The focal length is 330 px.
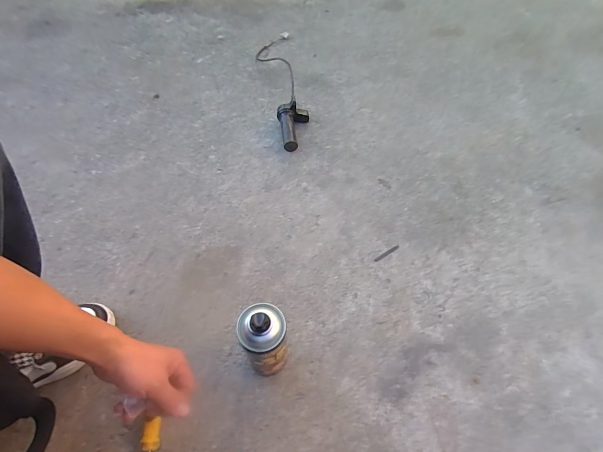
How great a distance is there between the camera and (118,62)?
38.16 inches

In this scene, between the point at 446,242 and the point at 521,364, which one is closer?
the point at 521,364

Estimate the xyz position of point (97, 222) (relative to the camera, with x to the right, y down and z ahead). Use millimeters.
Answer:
(-416, -8, 675)

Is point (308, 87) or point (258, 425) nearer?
point (258, 425)

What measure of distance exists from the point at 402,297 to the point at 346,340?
0.131 meters

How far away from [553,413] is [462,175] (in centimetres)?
48.1

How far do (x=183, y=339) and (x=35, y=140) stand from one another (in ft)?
2.072

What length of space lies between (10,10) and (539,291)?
167.8 centimetres

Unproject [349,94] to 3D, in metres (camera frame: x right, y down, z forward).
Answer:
(0.131, -0.360, 0.905)

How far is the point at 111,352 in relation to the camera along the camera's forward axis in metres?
0.380

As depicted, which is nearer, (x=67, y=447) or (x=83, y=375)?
(x=67, y=447)

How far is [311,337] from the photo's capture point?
1.849 feet

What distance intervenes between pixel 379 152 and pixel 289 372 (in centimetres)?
53.2

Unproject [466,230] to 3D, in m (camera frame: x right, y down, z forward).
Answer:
(0.340, 0.010, 0.679)

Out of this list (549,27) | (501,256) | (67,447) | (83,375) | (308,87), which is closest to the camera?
(67,447)

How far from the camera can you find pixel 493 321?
0.579m

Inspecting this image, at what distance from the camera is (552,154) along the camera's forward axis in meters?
0.809

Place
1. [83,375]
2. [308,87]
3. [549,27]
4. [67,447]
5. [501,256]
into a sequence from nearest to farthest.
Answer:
[67,447] → [83,375] → [501,256] → [308,87] → [549,27]

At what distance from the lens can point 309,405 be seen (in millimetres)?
509

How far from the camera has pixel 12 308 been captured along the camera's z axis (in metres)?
0.310

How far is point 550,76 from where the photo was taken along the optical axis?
99.5cm

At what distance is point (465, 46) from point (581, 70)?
0.356m

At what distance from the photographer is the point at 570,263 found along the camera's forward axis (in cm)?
64.1
